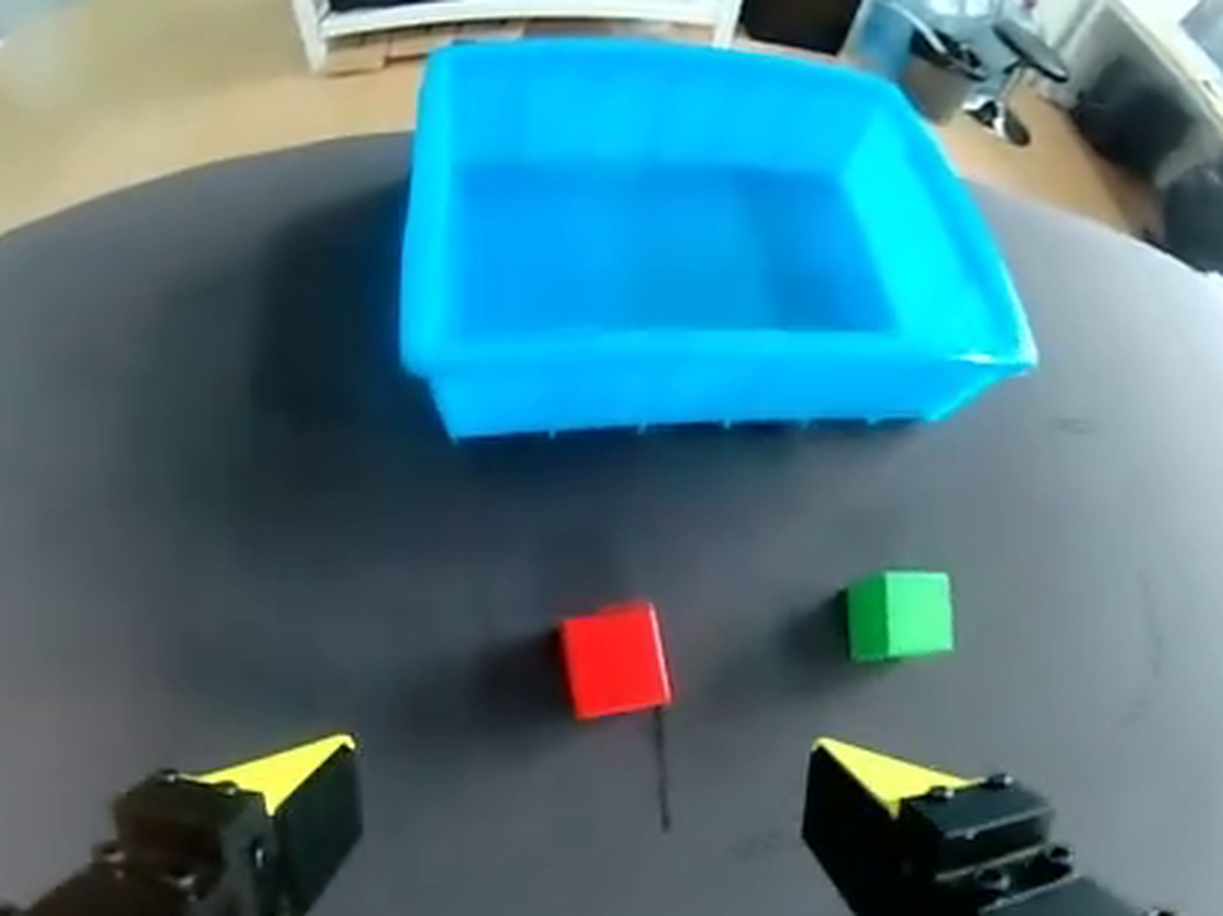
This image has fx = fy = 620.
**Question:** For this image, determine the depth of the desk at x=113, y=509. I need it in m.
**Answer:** about 0.210 m

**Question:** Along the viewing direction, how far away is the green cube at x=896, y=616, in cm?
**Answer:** about 19.8 cm

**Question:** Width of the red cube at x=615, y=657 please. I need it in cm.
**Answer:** about 3.1 cm

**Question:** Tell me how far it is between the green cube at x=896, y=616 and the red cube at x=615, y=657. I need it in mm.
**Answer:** about 102 mm

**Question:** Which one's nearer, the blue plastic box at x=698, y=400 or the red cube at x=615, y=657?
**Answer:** the red cube

